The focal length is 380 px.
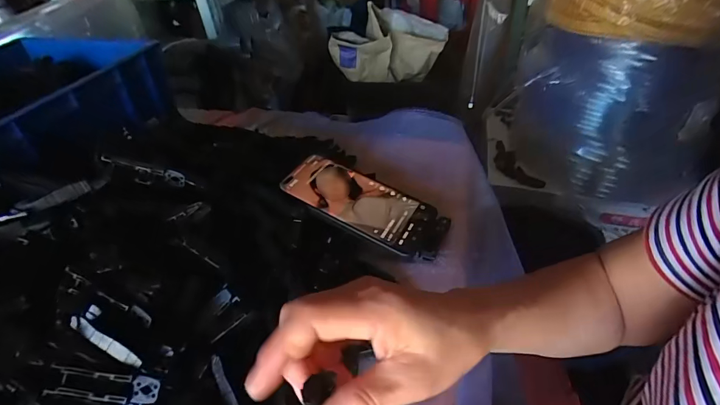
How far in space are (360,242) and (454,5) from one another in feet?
8.014

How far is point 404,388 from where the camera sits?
189mm

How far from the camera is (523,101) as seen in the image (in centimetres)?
79.6

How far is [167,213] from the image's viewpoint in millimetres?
301

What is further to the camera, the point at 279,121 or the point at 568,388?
the point at 279,121

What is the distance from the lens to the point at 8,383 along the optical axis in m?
0.223

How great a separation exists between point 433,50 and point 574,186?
0.609m

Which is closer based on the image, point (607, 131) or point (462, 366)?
point (462, 366)

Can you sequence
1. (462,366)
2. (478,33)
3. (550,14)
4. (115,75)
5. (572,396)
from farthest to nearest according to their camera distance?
(478,33) → (550,14) → (115,75) → (572,396) → (462,366)

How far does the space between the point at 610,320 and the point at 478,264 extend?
113 millimetres

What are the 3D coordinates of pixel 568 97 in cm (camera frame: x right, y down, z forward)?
(42.3, -21.3, 77.9)

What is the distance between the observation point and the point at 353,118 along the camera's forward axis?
3.866 feet

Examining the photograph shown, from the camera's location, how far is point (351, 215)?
39.6cm

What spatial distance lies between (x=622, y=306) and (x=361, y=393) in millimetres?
243

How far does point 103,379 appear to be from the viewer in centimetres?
23.1

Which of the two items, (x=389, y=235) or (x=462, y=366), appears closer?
(x=462, y=366)

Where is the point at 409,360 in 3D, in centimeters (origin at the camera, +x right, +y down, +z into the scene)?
(2.5, 8.0, 19.4)

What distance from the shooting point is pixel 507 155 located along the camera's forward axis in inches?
35.41

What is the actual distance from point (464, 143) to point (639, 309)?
292 mm

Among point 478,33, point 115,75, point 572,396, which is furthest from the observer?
point 478,33

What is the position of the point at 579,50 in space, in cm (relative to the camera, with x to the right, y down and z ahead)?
(39.5, -27.4, 69.4)

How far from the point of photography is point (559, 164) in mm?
917

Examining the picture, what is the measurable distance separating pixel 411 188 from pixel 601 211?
0.605 meters
